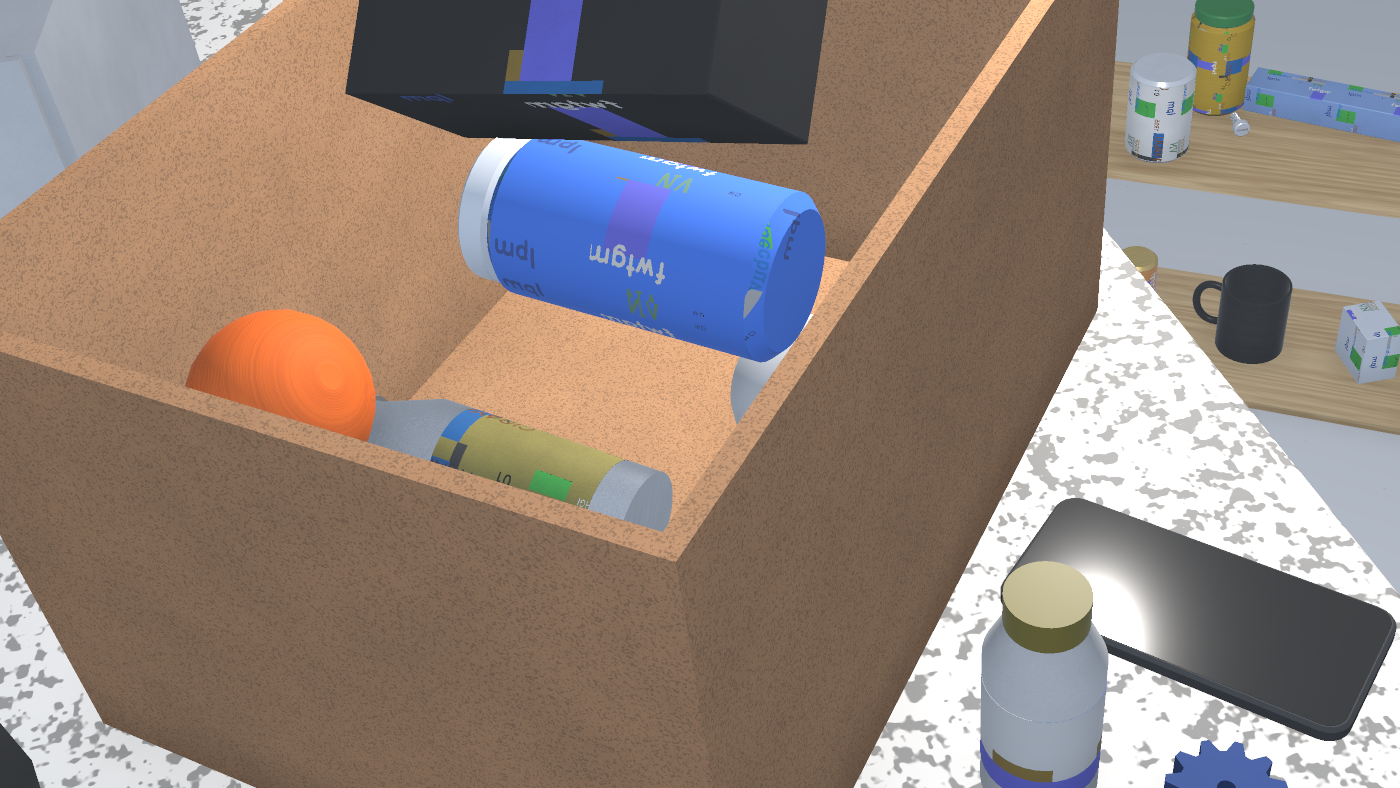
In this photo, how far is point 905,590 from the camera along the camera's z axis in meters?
0.63

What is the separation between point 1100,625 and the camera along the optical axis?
66.8 centimetres

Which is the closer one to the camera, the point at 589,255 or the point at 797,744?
the point at 797,744

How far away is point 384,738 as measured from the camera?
577mm

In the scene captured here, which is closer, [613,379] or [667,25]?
[667,25]

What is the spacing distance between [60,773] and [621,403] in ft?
0.98

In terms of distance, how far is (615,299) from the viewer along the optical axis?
27.38 inches

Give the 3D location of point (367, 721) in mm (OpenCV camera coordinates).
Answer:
(-115, 113, 575)

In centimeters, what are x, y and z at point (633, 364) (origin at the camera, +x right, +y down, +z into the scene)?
(-3.3, -1.5, 82.9)

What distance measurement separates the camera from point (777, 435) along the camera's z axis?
473 millimetres

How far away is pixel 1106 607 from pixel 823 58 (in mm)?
296

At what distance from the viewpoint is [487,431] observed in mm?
642

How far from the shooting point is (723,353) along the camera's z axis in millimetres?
828

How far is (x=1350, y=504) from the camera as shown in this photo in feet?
6.48

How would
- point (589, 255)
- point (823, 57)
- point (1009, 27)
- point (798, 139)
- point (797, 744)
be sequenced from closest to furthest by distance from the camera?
1. point (797, 744)
2. point (798, 139)
3. point (589, 255)
4. point (1009, 27)
5. point (823, 57)

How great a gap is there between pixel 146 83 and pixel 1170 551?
1.711ft

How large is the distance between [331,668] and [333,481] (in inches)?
4.14
